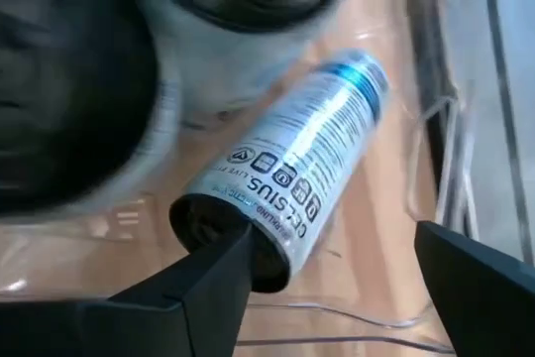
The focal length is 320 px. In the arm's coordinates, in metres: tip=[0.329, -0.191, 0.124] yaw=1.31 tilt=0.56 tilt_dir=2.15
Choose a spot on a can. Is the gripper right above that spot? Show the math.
Can: at (271, 184)
Going straight down, the gripper lands at: (254, 213)
Offset right in the picture ≈ -0.020 m (as if seen from straight overhead; perspective puts the point's pixel right of the landing spot)
Offset up in the picture ≈ 0.016 m
Picture right, in the arm's axes = (cos(yaw), sin(yaw)) = (cos(1.31), sin(1.31)) = (0.258, 0.966)
Picture up, in the arm's axes = (-sin(yaw), cos(yaw)) = (-0.966, 0.258)
Move = offset right × picture right + offset up × picture up = -0.020 × (0.258, 0.966) + 0.016 × (-0.966, 0.258) = (-0.021, -0.015) m
Target = tip + move = (0.329, -0.191) + (-0.021, -0.015) = (0.308, -0.206) m
Length of the move = √((-0.021)² + (-0.015)²) = 0.026 m
Lined up (within 0.02 m)? 0.026 ≥ 0.02, so no
